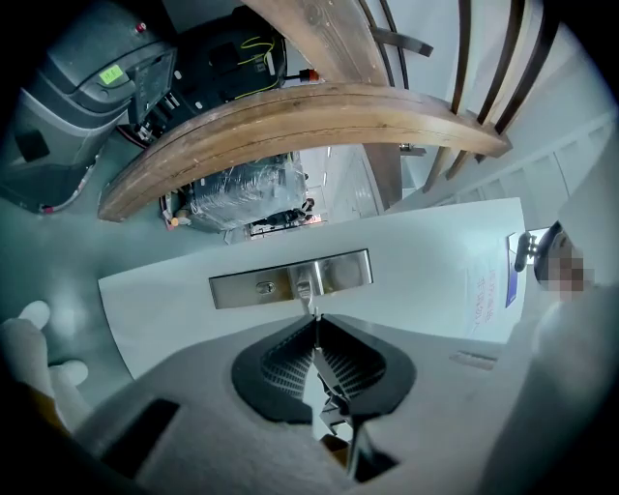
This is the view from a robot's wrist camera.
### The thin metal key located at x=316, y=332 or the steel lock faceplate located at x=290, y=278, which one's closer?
The thin metal key.

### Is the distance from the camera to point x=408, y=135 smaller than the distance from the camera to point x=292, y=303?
No.

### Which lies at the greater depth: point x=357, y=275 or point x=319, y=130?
Point x=319, y=130.

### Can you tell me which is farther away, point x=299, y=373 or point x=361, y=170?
Point x=361, y=170.

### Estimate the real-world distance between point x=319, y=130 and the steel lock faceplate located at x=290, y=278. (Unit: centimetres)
43.4 cm.

